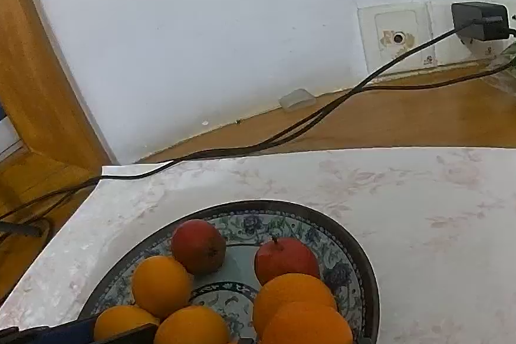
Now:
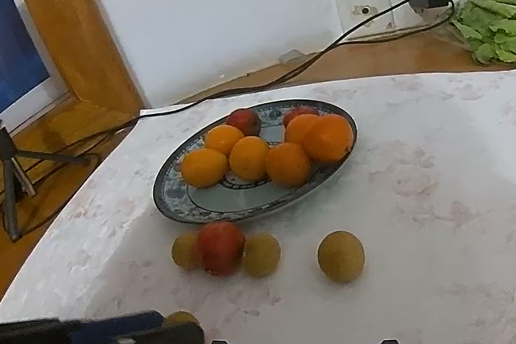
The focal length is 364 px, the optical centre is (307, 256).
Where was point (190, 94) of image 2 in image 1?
[164, 147]
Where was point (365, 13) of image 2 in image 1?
[398, 43]
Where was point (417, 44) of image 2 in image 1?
[467, 92]
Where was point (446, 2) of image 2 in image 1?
[507, 33]
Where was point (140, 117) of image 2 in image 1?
[100, 176]
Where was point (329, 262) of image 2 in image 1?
out of view
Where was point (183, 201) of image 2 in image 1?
out of view
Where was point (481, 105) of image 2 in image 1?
out of view
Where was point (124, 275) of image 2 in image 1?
out of view
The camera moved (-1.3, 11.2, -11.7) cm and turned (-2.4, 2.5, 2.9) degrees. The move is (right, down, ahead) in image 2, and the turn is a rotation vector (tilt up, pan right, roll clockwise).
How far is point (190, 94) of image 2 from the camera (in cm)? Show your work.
Same point in image 1: (164, 147)
Lens distortion: too large to triangulate
Depth by eye ≈ 50.9 cm
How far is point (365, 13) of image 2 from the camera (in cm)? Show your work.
Same point in image 1: (398, 43)
Lens distortion: too large to triangulate
Depth by eye ≈ 47.5 cm
